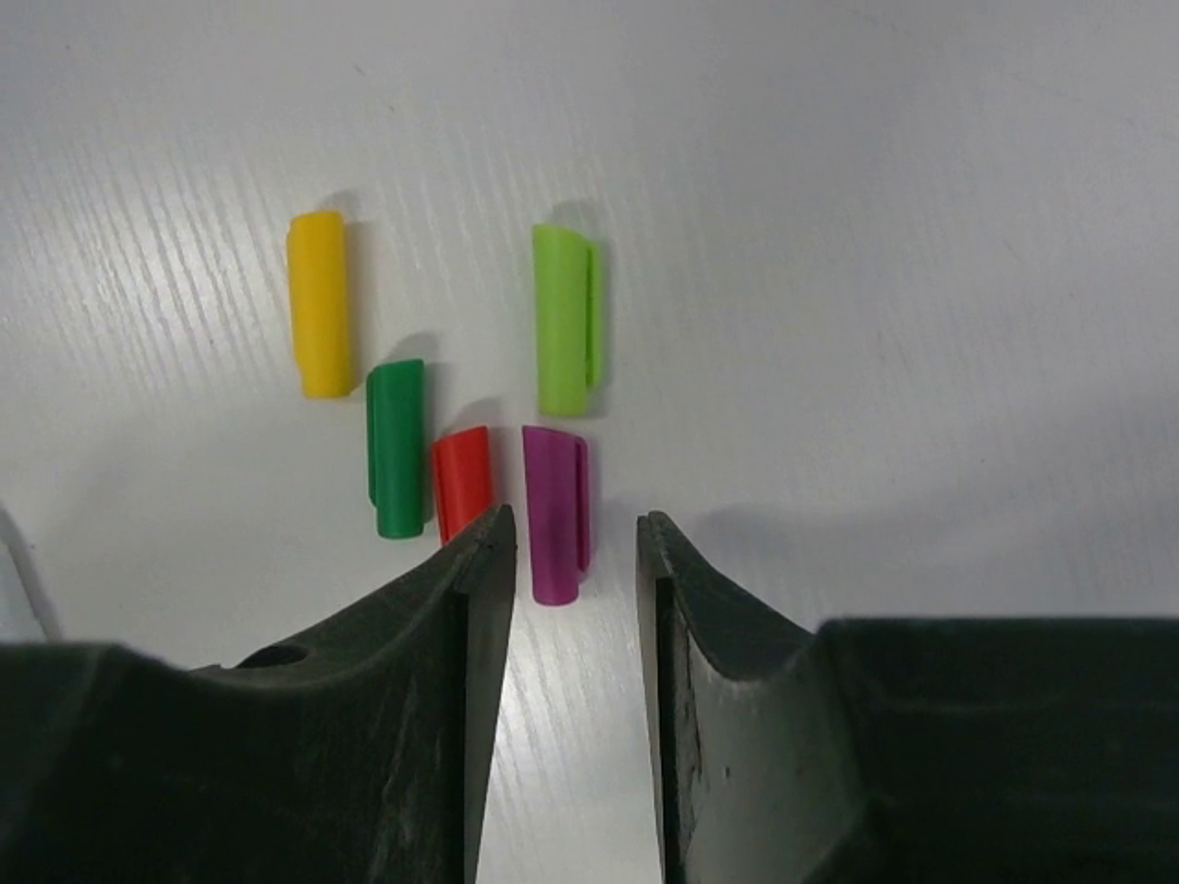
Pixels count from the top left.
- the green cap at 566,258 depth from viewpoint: 157 millimeters.
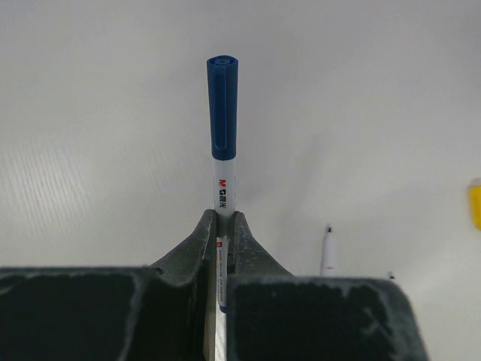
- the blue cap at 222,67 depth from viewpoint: 108 millimeters.
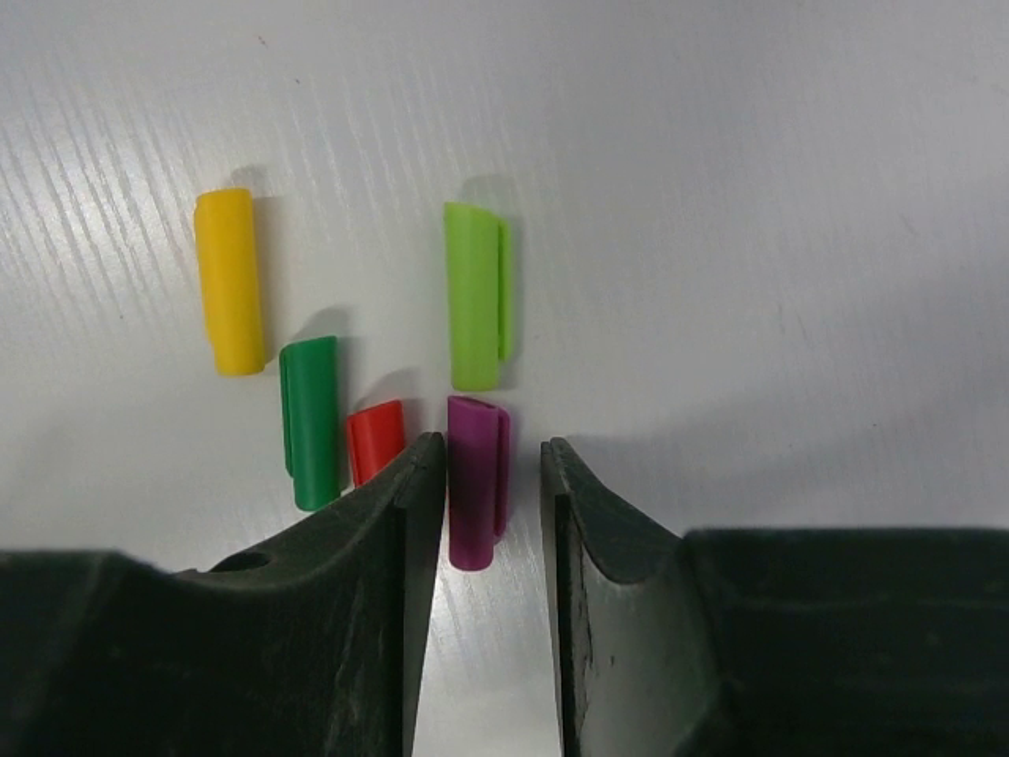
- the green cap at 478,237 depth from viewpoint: 135 millimeters.
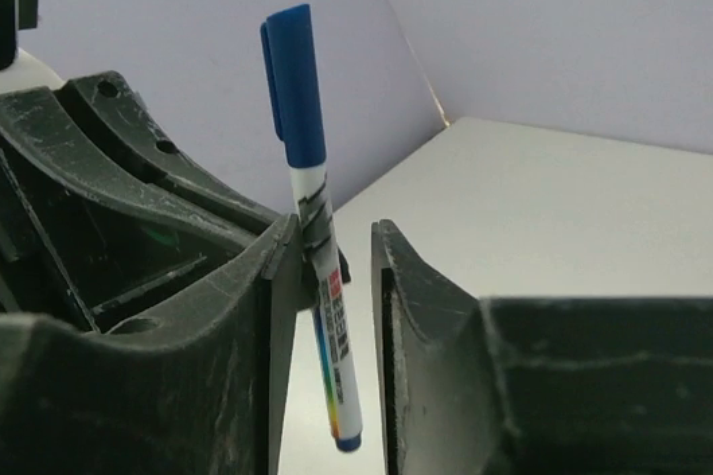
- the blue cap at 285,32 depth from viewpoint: 134 millimeters.
